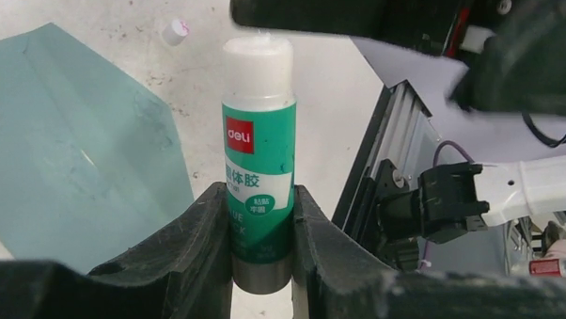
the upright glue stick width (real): 0.02 m
